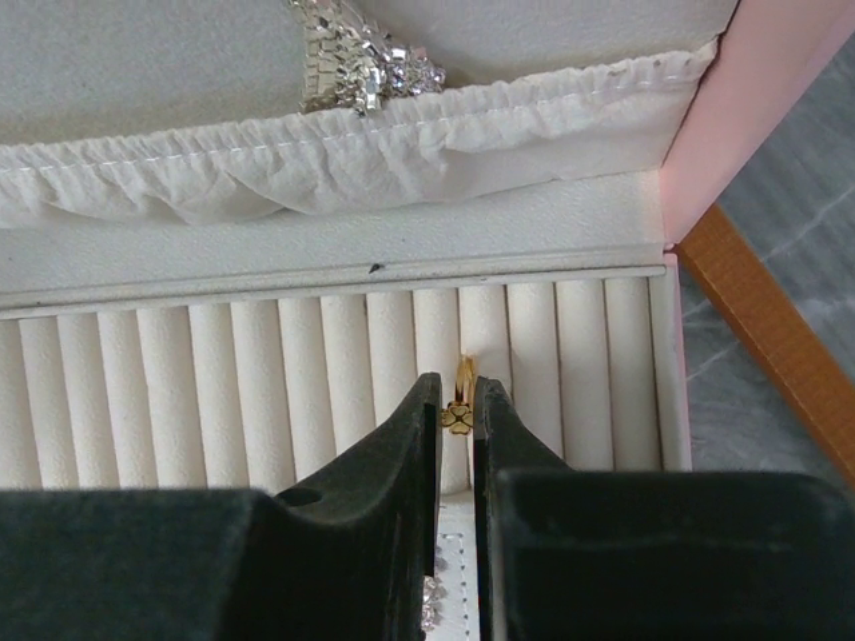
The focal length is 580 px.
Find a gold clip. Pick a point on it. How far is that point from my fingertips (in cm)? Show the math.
Where the fingertips would meet: pixel (463, 390), depth ≈ 14.9 cm
Gold clip: pixel (457, 413), depth ≈ 15.5 cm
Forward = object depth − fingertip depth = 15.5 − 14.9 = 0.6 cm
Right of the fingertips ≈ -0.2 cm
Down from the fingertips ≈ 0.7 cm
Distance = √(forward² + right² + down²) = √(0.6² + (-0.2)² + 0.7²) = 0.9 cm
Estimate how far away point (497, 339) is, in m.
0.163
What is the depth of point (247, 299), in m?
0.165
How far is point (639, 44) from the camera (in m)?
0.094
